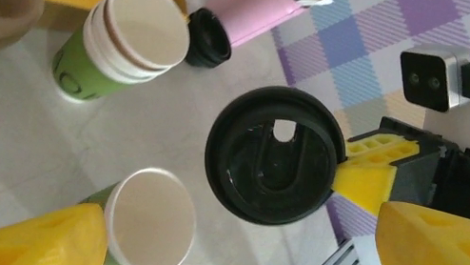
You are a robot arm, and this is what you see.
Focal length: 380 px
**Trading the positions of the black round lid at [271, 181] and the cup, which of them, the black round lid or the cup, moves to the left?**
the black round lid

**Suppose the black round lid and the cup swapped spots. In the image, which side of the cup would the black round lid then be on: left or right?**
left

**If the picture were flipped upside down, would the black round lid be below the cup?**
no

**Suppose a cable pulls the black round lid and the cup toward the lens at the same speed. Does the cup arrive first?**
no

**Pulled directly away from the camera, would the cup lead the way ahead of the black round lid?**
yes

